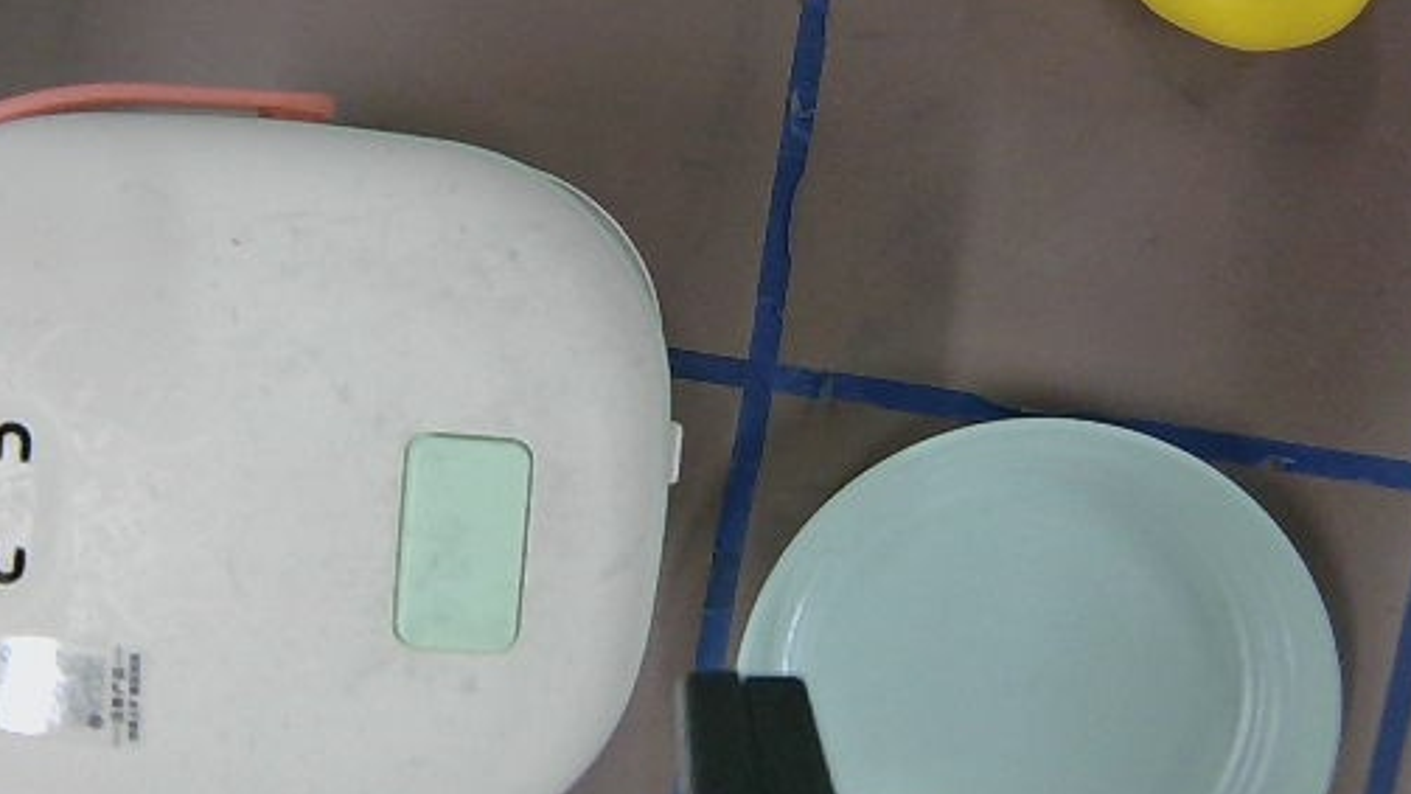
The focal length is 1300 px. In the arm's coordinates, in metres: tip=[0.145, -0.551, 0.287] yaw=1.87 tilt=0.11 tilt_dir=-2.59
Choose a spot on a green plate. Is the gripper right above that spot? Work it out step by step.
Green plate: at (1061, 646)
Where the gripper would land: (707, 443)
Error right in the image ≈ 0.119 m
Error up in the image ≈ -0.070 m
Image right, in the arm's axes = (cos(yaw), sin(yaw)) = (cos(1.87), sin(1.87)) = (-0.295, 0.956)
Image up, in the arm's axes = (-sin(yaw), cos(yaw)) = (-0.956, -0.295)
Move = error right * image right + error up * image up = 0.119 * (-0.295, 0.956) + (-0.070) * (-0.956, -0.295) = (0.032, 0.134) m
New position = tip + move = (0.145, -0.551) + (0.032, 0.134) = (0.177, -0.417) m
Length of the move = sqrt(0.032^2 + 0.134^2) = 0.138 m
Lined up (within 0.02 m)? 0.138 >= 0.02, so no
